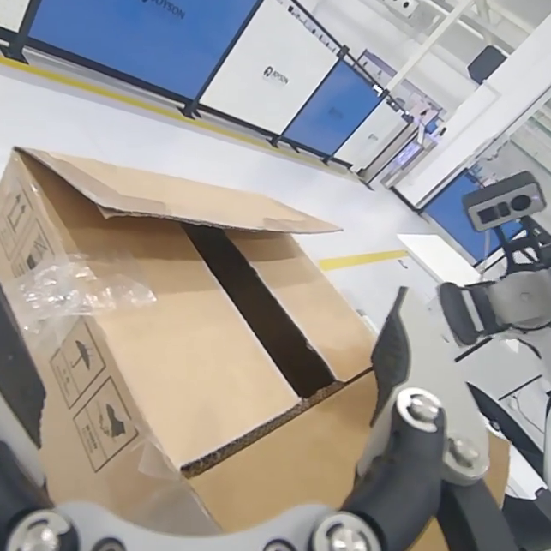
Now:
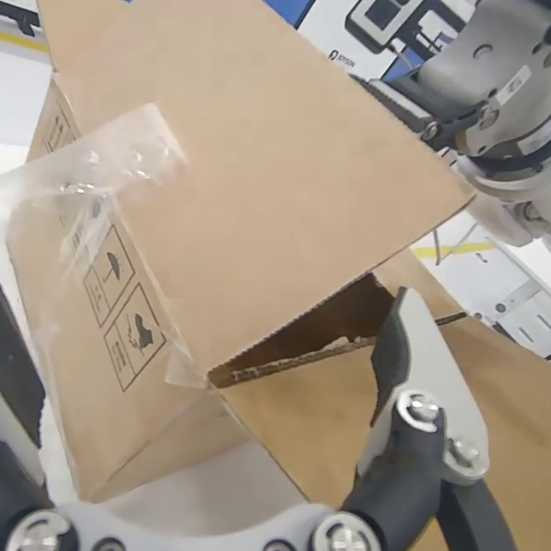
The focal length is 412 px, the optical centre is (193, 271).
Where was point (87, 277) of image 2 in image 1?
[54, 358]
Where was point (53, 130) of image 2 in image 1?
[14, 207]
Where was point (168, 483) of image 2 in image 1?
hidden
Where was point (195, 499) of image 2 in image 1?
hidden
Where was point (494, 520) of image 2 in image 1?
on the gripper
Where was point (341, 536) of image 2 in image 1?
on the gripper
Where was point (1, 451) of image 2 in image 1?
on the gripper
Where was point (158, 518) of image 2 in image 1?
out of view
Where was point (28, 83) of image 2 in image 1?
out of view
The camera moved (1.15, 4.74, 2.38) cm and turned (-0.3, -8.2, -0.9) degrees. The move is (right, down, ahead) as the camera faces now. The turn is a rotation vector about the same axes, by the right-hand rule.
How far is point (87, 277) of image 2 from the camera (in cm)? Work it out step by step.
Match in image 1: (54, 358)
Lens distortion: small
Corrected for the turn = (54, 358) rotated by (0.3, 8.2, 0.9) degrees = (116, 351)
Disparity in y = 351 - 277 = 74 px
Pixels from centre = 351 - 271 = 80 px
Depth = (focal length * move down - pixels from centre * move ahead) / disparity = (412 * 4.74 - 80 * 2.38) / 74 = (1952.88 - 190.4) / 74 = 1762.48 / 74 = 23.8 cm
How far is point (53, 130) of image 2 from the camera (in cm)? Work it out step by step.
Match in image 1: (14, 207)
Lens distortion: small
Corrected for the turn = (14, 207) rotated by (0.3, 8.2, 0.9) degrees = (81, 206)
Disparity in y = 206 - 130 = 76 px
Pixels from centre = 206 - 271 = -65 px
Depth = (focal length * move down - pixels from centre * move ahead) / disparity = (412 * 4.74 - (-65) * 2.38) / 76 = (1952.88 - (-154.7)) / 76 = 2107.58 / 76 = 27.7 cm
